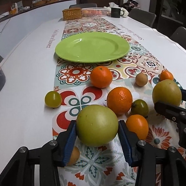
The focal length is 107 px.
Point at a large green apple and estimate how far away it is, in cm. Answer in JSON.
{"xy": [97, 125], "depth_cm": 9.9}
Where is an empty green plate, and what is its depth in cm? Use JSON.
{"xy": [92, 47], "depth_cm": 29.7}
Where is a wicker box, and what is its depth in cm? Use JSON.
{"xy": [72, 14], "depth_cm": 66.3}
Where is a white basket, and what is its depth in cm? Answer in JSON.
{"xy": [94, 12], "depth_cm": 70.2}
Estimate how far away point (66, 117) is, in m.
0.16
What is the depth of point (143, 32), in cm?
46.3
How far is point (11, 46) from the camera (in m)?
0.78
